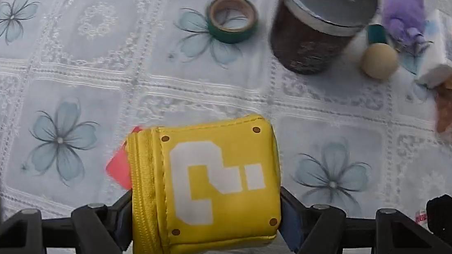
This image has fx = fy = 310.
As for the yellow question-mark pouch seen at (x=205, y=189) and the purple fluffy toy seen at (x=404, y=7), the farther away is the purple fluffy toy.
The span of the yellow question-mark pouch seen at (x=205, y=189) from edge to edge is 2.4 inches.
The distance separating the cream ball seen at (x=379, y=62) and the purple fluffy toy seen at (x=404, y=7) is roughly 3.3 inches.
Seen from the camera, the cream ball seen at (x=379, y=62) lies at a depth of 10.2 inches.
The estimated depth of the dark jar seen at (x=322, y=13) from the camera is 7.7 inches.
